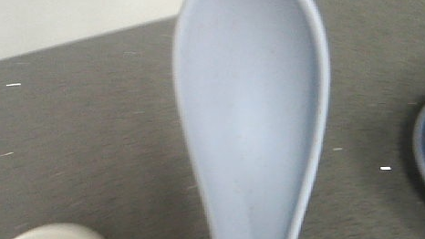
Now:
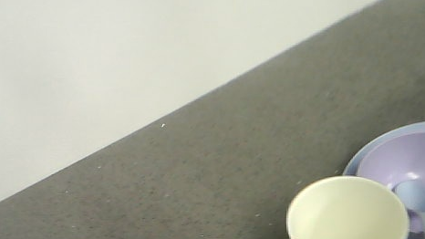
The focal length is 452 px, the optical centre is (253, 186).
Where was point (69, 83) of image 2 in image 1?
out of view
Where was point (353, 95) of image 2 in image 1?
out of view
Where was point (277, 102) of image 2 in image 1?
[363, 14]
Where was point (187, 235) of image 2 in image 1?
hidden
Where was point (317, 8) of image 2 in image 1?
out of view
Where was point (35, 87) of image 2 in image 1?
out of view
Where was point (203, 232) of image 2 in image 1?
hidden
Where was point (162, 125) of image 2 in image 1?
hidden
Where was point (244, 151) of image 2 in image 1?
hidden
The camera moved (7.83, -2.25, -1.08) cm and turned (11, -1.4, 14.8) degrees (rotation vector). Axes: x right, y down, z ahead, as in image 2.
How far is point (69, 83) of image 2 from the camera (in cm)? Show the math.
Same point in image 1: out of view, so can't triangulate
Depth by eye ≈ 58.0 cm
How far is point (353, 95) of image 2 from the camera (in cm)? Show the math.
Same point in image 1: out of view, so can't triangulate
Depth by eye ≈ 63.4 cm
